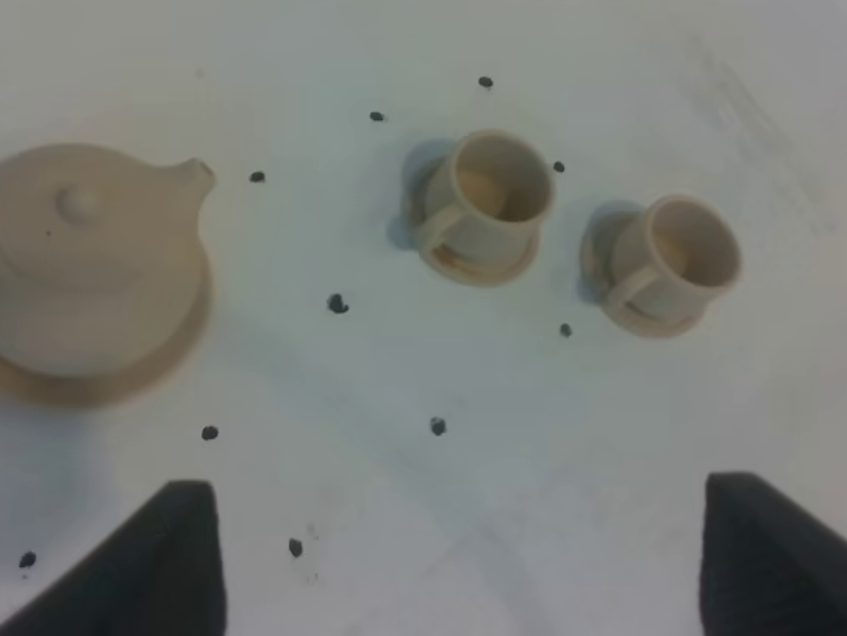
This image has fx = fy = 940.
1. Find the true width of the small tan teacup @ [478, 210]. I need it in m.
Something like 0.076 m.
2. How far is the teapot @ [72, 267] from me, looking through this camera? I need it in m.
I'd say 0.339 m.
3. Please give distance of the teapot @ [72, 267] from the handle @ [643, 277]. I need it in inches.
Just about 10.6 in.
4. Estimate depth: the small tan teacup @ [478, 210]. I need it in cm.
Looks like 44.1 cm.
